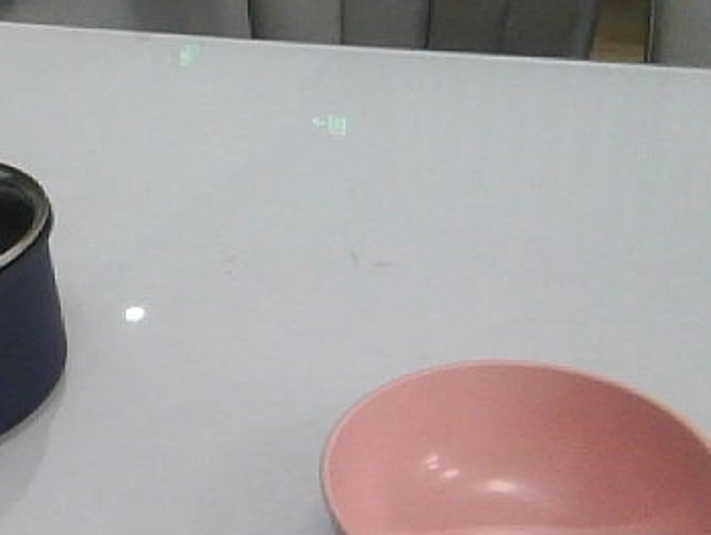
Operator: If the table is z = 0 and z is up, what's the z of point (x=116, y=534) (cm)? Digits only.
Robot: 0.0
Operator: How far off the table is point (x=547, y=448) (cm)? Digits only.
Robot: 3.6
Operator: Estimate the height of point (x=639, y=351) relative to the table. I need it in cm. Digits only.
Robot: 0.0
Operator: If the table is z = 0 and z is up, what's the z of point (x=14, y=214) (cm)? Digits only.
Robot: 9.4
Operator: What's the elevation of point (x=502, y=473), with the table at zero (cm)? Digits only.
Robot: 2.6
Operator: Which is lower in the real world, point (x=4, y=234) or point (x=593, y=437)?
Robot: point (x=593, y=437)
